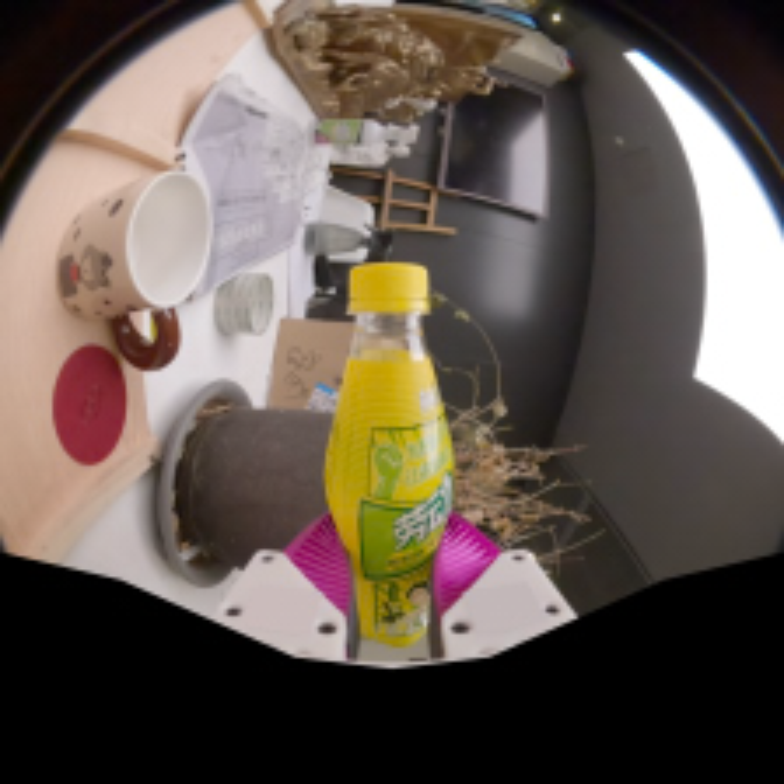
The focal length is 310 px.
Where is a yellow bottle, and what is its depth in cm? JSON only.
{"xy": [390, 463], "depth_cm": 10.0}
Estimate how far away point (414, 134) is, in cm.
45.6
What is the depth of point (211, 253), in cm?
26.6
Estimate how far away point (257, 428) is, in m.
0.29
